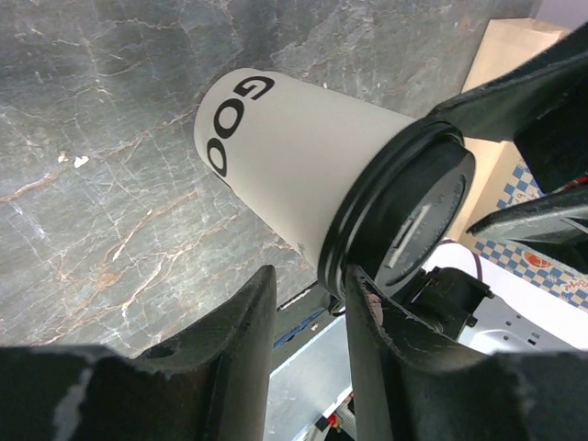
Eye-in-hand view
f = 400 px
In camera coordinates, the takeout coffee seen at column 304, row 184 has a depth of 15.3 cm.
The vector from the surface at column 162, row 419 to the takeout coffee seen at column 304, row 184 has a length of 11.5 cm.
From the viewpoint of this photo, the surface at column 162, row 419 is 4.6 cm away.
Measured from the camera, the surface at column 106, row 25 is 15.2 cm away.
The surface at column 189, row 208 has a depth from the camera of 23.6 cm.
Along the camera's viewing axis, the surface at column 296, row 189 is 15.6 cm out.
The range from the camera to the surface at column 323, row 132 is 15.7 cm.
The surface at column 157, row 386 lies at roughly 4.3 cm from the camera.
